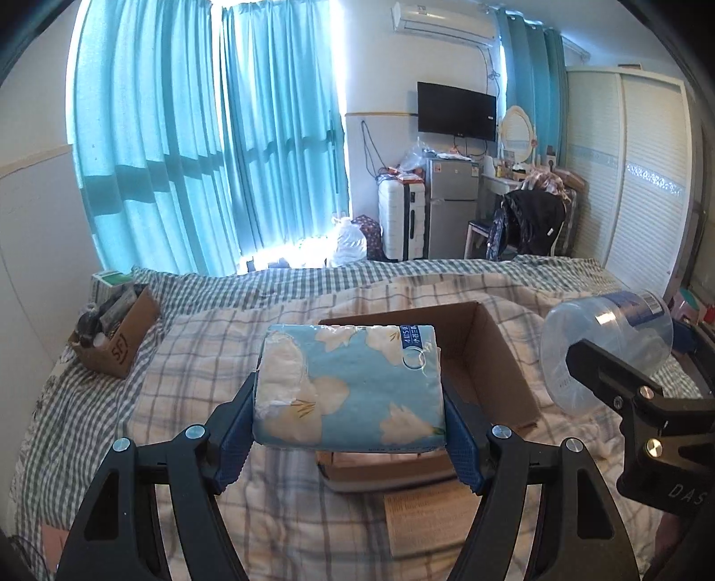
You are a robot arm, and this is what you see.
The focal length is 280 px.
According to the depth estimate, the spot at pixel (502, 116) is 1.67 m from the camera.
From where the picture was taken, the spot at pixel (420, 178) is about 1.69 m away.
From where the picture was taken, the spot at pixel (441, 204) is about 1.79 m away.
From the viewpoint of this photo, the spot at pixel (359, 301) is 0.49 m away.
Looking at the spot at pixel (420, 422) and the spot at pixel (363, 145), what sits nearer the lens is the spot at pixel (420, 422).
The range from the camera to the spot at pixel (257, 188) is 2.05 m.
